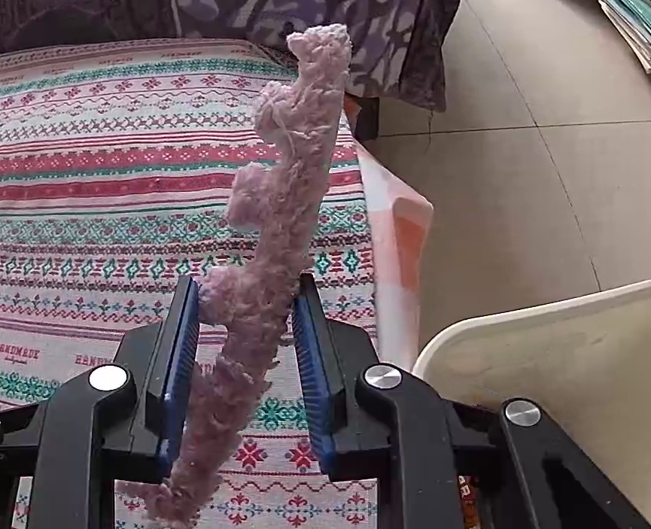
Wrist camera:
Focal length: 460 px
What distance separates the surface at <69, 32> from the camera? Give it in cm.
43.1 centimetres

Compare the depth of the surface at <138, 156> and the surface at <592, 20>; which is closer to the camera?
The surface at <138, 156>

Taking 3 centimetres as the threshold, is the surface at <439, 460> beyond it from the camera? True or false?
True

